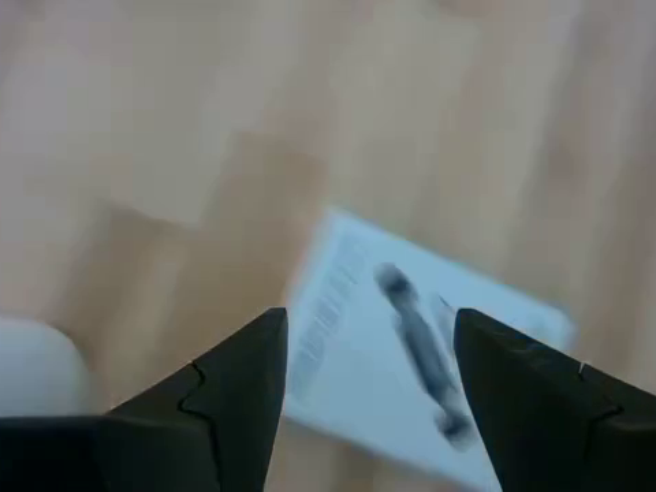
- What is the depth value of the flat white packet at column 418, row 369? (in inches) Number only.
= 7
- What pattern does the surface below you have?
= Light and darker wood-grain strips
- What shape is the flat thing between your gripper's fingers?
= It looks like a flat rectangle with rounded corners.
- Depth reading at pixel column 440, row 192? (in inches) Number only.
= 8
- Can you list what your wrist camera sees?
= Gripper fingers, a pale flat rectangle with a dark long shape on it, a whitish rounded thing, a wooden surface
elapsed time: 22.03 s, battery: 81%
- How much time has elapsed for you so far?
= So far, 22.03 s have elapsed.
